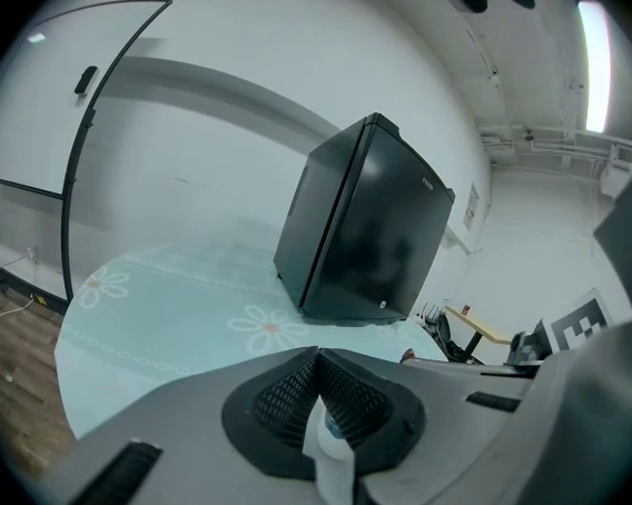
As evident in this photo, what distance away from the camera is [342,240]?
12.73 inches

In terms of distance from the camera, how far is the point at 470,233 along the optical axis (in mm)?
1756

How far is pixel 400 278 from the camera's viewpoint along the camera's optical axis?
1.389ft

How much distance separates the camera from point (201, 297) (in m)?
0.308

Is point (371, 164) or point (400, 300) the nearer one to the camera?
point (371, 164)

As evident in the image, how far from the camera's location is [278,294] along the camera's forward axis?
448 mm

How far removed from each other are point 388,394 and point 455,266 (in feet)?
8.723

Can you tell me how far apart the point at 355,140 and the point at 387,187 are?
4.77 inches

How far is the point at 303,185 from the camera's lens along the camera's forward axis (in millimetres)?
561

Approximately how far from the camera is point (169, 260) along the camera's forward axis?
15.18 inches

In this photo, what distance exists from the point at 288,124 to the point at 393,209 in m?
0.772

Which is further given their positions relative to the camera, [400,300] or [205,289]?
[400,300]

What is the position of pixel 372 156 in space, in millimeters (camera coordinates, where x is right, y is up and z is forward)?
(108, 190, 297)

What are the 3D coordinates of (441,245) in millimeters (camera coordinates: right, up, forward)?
(1443, 99, 1669)

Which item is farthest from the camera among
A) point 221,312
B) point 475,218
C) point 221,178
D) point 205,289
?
point 475,218

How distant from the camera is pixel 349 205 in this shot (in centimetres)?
30.8

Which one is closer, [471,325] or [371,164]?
[371,164]

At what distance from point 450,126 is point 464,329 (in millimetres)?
2667

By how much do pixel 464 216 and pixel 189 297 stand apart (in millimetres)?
2410

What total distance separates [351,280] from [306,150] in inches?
31.02

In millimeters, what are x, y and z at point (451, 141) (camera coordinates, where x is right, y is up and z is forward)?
(1233, 1051, 1144)

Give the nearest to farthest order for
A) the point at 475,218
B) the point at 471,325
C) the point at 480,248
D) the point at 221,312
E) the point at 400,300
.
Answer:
the point at 221,312 < the point at 400,300 < the point at 471,325 < the point at 475,218 < the point at 480,248

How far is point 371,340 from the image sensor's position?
1.190ft
